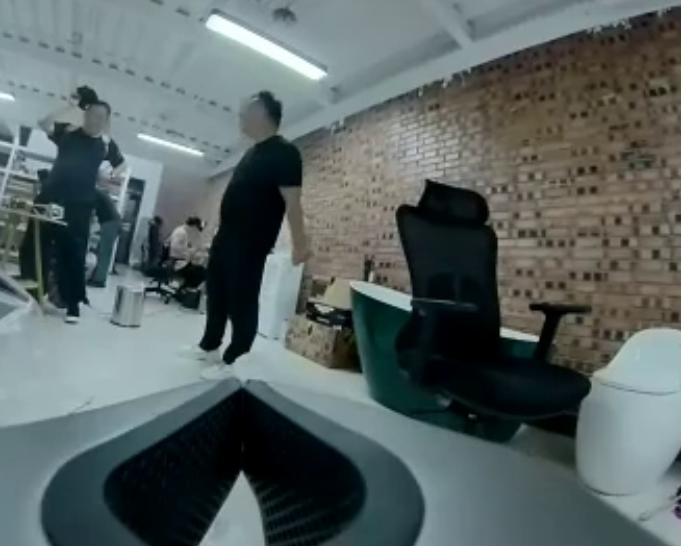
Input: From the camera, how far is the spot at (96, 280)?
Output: 3653 millimetres
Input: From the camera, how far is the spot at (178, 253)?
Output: 3781 millimetres
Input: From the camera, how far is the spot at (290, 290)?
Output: 3113 millimetres
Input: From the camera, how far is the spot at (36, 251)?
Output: 1406 millimetres
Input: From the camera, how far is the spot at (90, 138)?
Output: 1661 millimetres
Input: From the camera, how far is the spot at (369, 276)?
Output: 2642 millimetres
